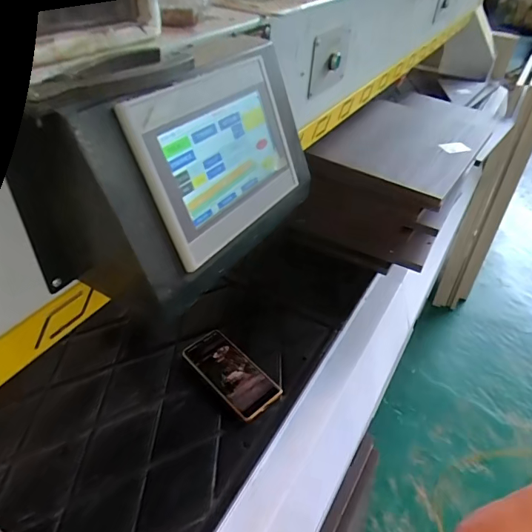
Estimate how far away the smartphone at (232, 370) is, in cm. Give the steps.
Edge pixels: (200, 338), (266, 408)
True size across the line of sight ~ 15.3 cm
Apparent size = sqrt((266 - 200)**2 + (408 - 338)**2) = 96 px
Focal length ~ 420 px
Distance = focal length * true size / apparent size = 420 * 15.3 / 96 = 66.9 cm
